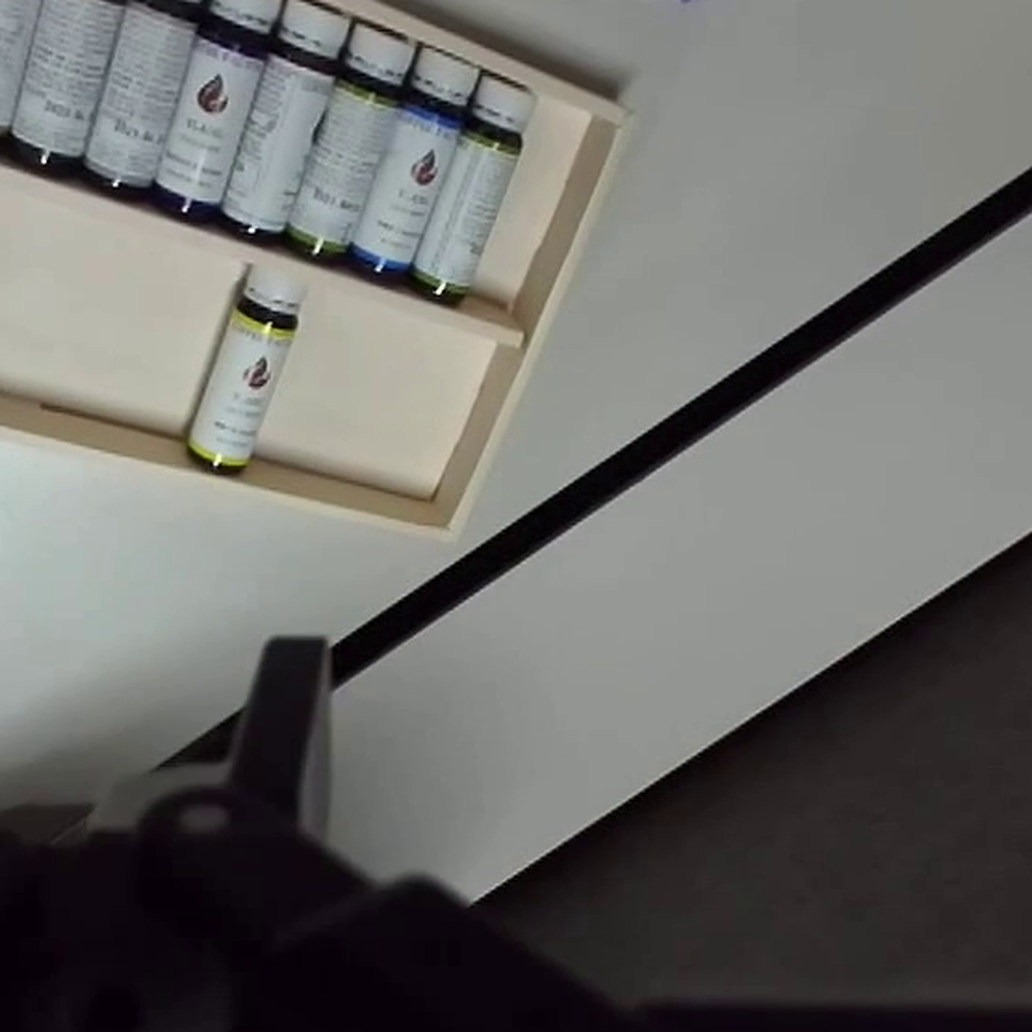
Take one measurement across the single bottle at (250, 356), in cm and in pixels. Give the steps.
Actual size ≈ 8.2 cm
Edges: (209, 471), (281, 272)
Apparent size = sqrt((281 - 209)^2 + (471 - 272)^2) = 212 px
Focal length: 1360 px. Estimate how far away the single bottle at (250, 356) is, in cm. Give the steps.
Depth = focal length * actual size / apparent size = 1360 * 8.2 / 212 = 52.6 cm
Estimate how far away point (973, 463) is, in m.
0.629
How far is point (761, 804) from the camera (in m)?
0.656
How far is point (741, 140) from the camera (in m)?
0.524
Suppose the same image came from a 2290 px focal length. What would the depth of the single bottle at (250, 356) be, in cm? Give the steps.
Depth = focal length * actual size / apparent size = 2290 * 8.2 / 212 = 88.6 cm
